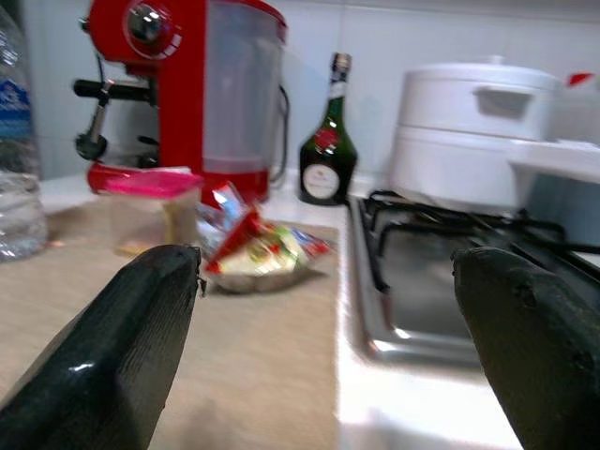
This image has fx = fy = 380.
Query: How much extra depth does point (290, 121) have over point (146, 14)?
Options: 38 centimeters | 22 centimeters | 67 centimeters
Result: 22 centimeters
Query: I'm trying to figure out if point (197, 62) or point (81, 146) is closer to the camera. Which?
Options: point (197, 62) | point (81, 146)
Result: point (197, 62)
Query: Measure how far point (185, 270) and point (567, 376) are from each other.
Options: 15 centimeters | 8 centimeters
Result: 8 centimeters
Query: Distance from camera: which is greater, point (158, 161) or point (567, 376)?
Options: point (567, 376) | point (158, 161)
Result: point (158, 161)
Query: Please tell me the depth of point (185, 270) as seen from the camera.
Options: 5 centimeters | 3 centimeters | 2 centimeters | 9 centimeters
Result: 9 centimeters
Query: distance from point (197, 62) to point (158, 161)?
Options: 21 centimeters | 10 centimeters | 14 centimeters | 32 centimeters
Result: 14 centimeters
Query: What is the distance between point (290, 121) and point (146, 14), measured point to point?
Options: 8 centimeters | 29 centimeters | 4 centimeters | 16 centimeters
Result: 29 centimeters
